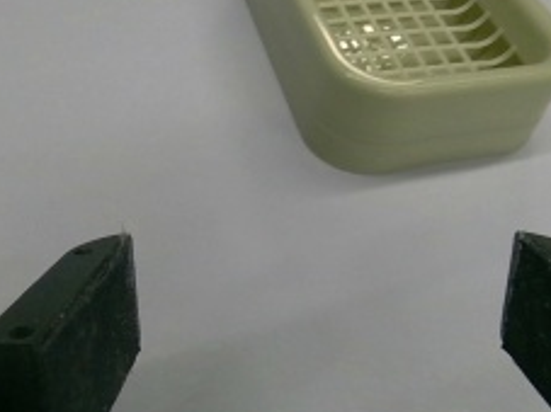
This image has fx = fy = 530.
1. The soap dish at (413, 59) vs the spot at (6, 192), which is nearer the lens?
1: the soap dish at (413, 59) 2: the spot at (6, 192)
2
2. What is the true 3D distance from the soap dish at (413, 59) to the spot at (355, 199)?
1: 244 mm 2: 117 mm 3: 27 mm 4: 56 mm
4
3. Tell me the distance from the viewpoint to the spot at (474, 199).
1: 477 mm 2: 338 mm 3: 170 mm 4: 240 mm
3
